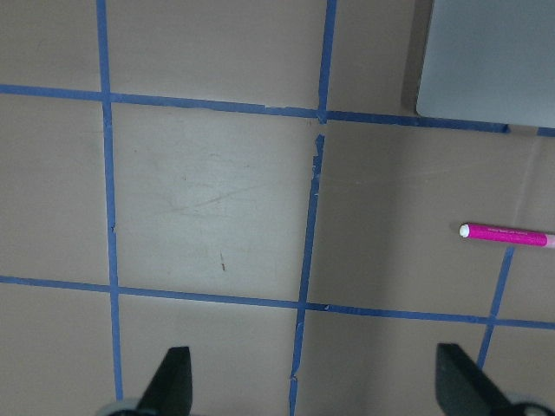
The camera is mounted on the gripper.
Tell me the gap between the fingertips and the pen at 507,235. It's 15.6in.
